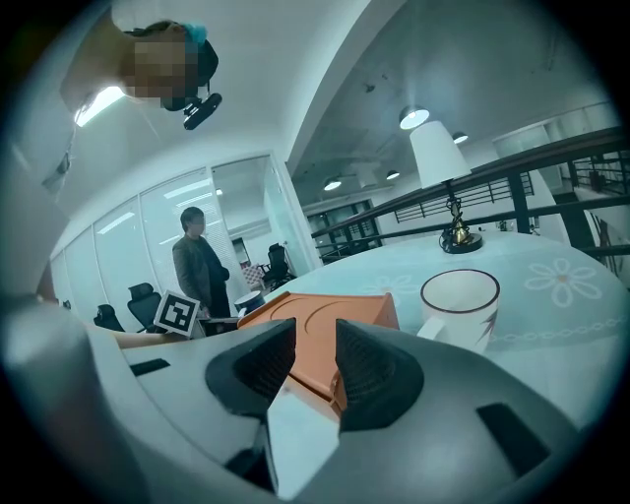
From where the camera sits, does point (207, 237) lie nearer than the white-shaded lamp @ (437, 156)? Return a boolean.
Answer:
False
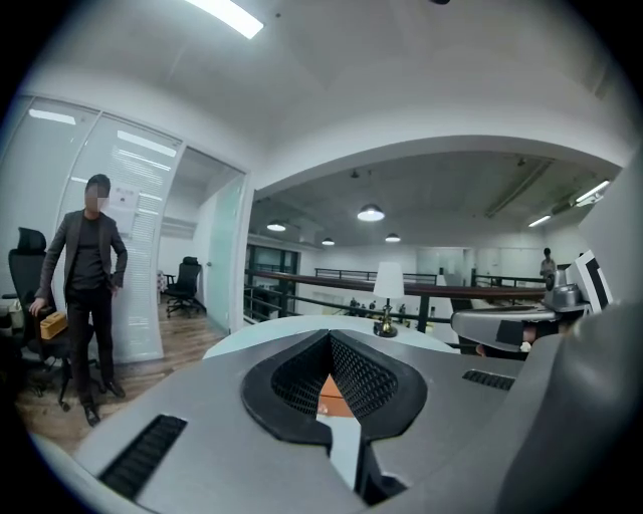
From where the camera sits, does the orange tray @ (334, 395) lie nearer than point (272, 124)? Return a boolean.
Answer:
True
